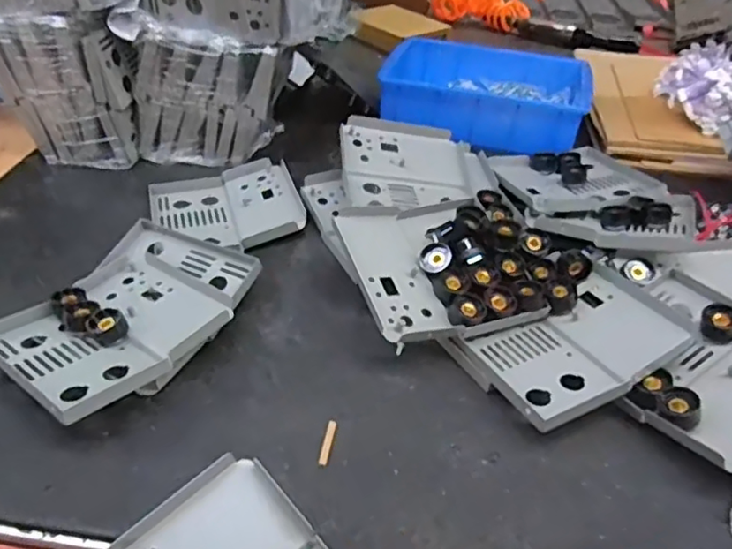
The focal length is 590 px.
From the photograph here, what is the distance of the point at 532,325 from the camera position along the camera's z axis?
1.811 ft

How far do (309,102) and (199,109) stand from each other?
24.5 cm

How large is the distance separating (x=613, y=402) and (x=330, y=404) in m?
0.236

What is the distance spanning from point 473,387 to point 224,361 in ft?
0.719

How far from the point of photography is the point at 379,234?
0.581 meters

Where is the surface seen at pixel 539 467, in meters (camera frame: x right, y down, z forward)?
(0.132, 0.147, 0.450)

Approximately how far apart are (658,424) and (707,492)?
5.7cm

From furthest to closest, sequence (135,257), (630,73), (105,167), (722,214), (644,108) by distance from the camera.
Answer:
(630,73)
(644,108)
(105,167)
(722,214)
(135,257)

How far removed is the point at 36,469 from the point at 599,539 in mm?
414

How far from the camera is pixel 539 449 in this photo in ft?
1.512

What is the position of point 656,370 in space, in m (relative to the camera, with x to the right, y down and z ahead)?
(0.239, 0.079, 0.487)

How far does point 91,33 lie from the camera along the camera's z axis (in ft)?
2.309

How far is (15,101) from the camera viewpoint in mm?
754

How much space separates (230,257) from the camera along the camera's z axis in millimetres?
600

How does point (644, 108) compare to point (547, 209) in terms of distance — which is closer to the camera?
point (547, 209)

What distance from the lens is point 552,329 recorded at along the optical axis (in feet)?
1.781

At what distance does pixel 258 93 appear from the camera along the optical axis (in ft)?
2.480

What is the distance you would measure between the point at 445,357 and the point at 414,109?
0.442m

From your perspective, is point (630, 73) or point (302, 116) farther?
point (630, 73)

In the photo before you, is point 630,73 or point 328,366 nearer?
point 328,366

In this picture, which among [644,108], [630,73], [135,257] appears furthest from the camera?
[630,73]

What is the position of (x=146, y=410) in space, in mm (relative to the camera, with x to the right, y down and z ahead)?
(-183, 114, 492)

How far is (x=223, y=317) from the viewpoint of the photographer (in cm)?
52.7
